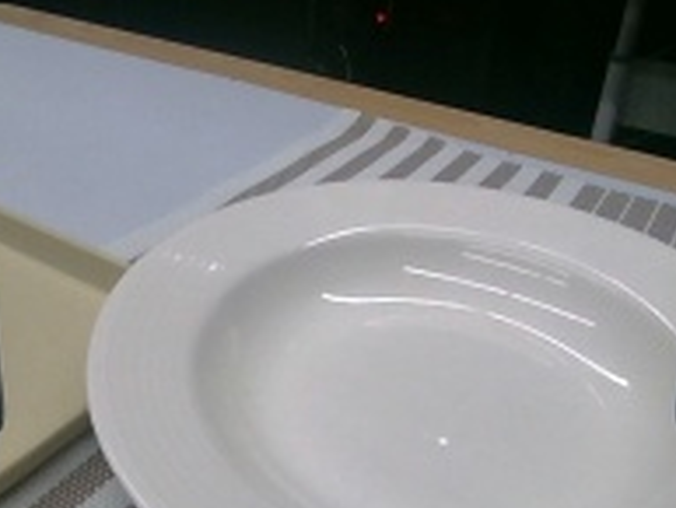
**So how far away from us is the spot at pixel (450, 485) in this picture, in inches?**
8.7 inches

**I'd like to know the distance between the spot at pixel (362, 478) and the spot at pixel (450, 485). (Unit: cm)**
2.5 centimetres

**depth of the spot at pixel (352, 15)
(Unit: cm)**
194.4 centimetres

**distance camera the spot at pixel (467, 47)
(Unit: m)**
1.888 metres

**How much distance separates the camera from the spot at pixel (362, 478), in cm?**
21.9 centimetres

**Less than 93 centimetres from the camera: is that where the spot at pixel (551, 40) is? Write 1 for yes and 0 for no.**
0

